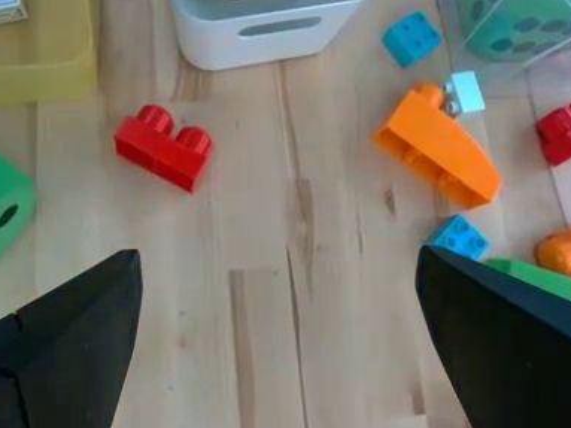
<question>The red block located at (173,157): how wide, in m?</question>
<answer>0.062 m</answer>
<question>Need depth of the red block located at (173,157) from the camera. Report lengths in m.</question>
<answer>0.325 m</answer>
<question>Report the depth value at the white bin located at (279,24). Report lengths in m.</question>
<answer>0.319 m</answer>
